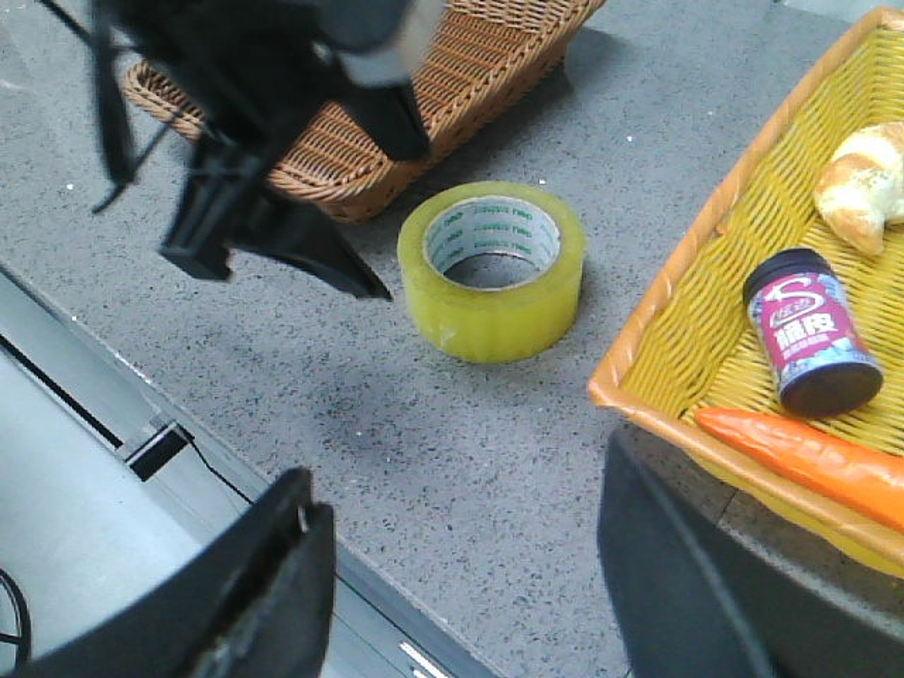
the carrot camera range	31.0 centimetres.
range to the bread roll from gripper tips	40.1 centimetres.
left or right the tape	Right.
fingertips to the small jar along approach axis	20.7 centimetres.
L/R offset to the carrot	Right by 17.4 centimetres.
